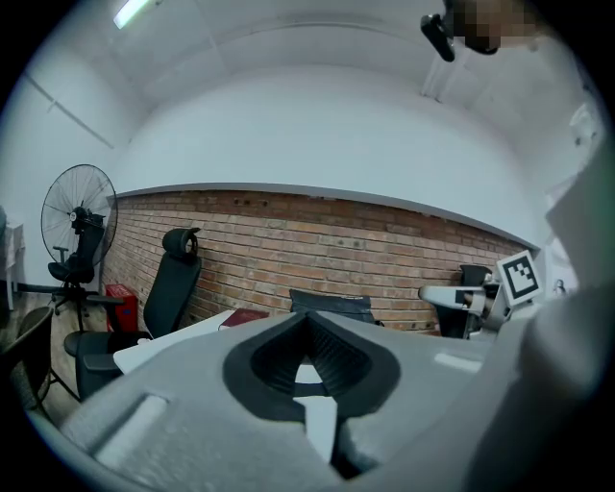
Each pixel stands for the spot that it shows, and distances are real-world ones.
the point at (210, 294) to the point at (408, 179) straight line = 1262 millimeters
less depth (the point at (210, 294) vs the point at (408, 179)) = The point at (408, 179)
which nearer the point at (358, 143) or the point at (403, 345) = The point at (403, 345)
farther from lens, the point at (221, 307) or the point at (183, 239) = The point at (221, 307)
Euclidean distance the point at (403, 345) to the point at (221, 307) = 904 millimeters
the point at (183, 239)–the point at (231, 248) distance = 260 millimeters
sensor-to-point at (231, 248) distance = 771 millimeters
